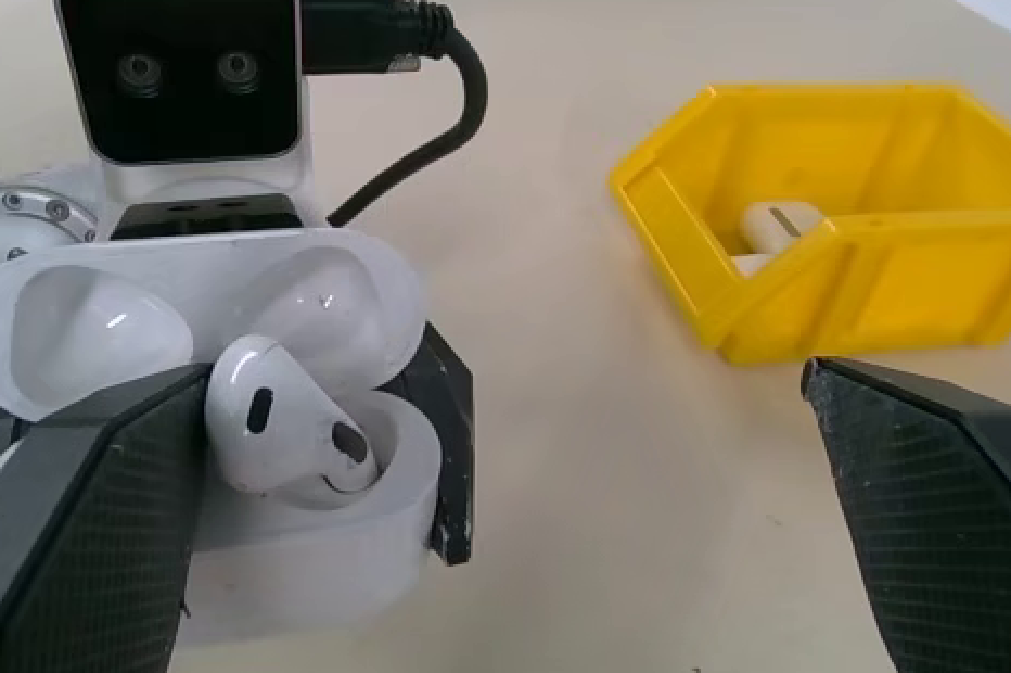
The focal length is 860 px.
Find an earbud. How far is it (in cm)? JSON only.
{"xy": [278, 433], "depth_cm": 9.5}
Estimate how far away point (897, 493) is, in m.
0.084
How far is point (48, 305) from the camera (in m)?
0.103
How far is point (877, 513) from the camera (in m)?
0.088
